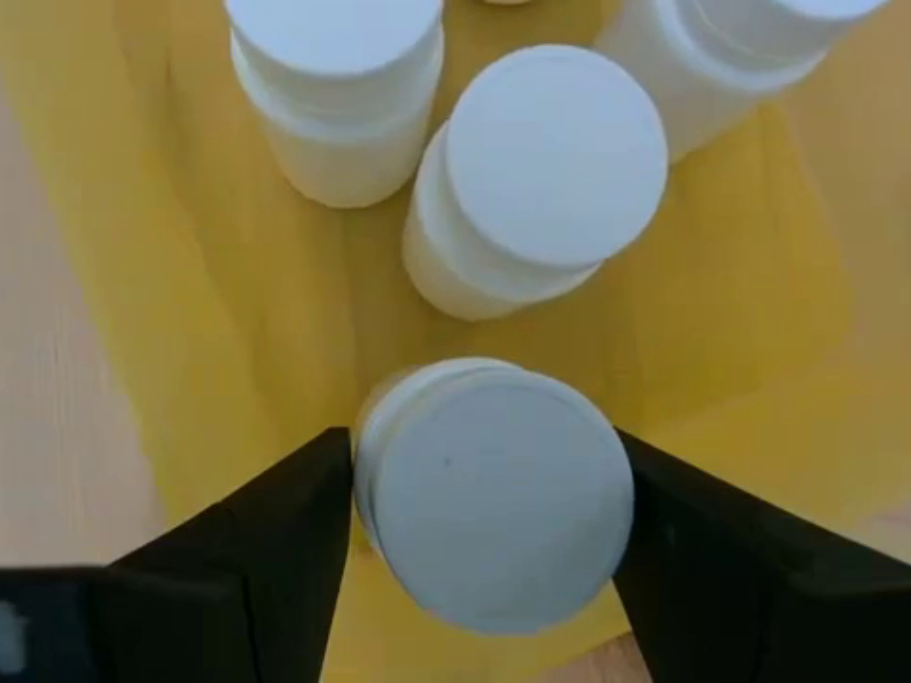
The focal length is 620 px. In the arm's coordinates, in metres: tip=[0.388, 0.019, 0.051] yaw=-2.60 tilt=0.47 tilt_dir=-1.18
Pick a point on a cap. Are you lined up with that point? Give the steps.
Cap: at (557, 150)
Going straight down, the gripper lands at: (477, 455)
Error right in the picture ≈ 0.010 m
Error up in the picture ≈ 0.048 m
Picture right, in the arm's axes = (cos(yaw), sin(yaw)) = (cos(-2.60), sin(-2.60)) = (-0.857, -0.516)
Picture up, in the arm's axes = (-sin(yaw), cos(yaw)) = (0.516, -0.857)
Move = error right × picture right + error up × picture up = 0.010 × (-0.857, -0.516) + 0.048 × (0.516, -0.857) = (0.016, -0.046) m
Target = tip + move = (0.388, 0.019) + (0.016, -0.046) = (0.404, -0.027) m
Length of the move = √(0.016² + (-0.046)²) = 0.049 m
Lined up (within 0.02 m)? 0.049 ≥ 0.02, so no
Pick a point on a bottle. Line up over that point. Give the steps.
Bottle: at (336, 59)
Going straight down, the gripper lands at: (477, 455)
Error right in the picture ≈ -0.024 m
Error up in the picture ≈ 0.061 m
Picture right, in the arm's axes = (cos(yaw), sin(yaw)) = (cos(-2.60), sin(-2.60)) = (-0.857, -0.516)
Picture up, in the arm's axes = (-sin(yaw), cos(yaw)) = (0.516, -0.857)
Move = error right × picture right + error up × picture up = -0.024 × (-0.857, -0.516) + 0.061 × (0.516, -0.857) = (0.052, -0.040) m
Target = tip + move = (0.388, 0.019) + (0.052, -0.040) = (0.440, -0.021) m
Length of the move = √(0.052² + (-0.040)²) = 0.066 m
Lined up before moving (within 0.02 m)? 0.066 ≥ 0.02, so no
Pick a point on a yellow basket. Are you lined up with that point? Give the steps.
Yellow basket: at (792, 338)
Going straight down, the gripper lands at: (477, 455)
Error right in the picture ≈ 0.101 m
Error up in the picture ≈ 0.029 m
Picture right, in the arm's axes = (cos(yaw), sin(yaw)) = (cos(-2.60), sin(-2.60)) = (-0.857, -0.516)
Picture up, in the arm's axes = (-sin(yaw), cos(yaw)) = (0.516, -0.857)
Move = error right × picture right + error up × picture up = 0.101 × (-0.857, -0.516) + 0.029 × (0.516, -0.857) = (-0.072, -0.077) m
Target = tip + move = (0.388, 0.019) + (-0.072, -0.077) = (0.316, -0.058) m
Length of the move = √((-0.072)² + (-0.077)²) = 0.105 m
Lined up (within 0.02 m)? 0.105 ≥ 0.02, so no
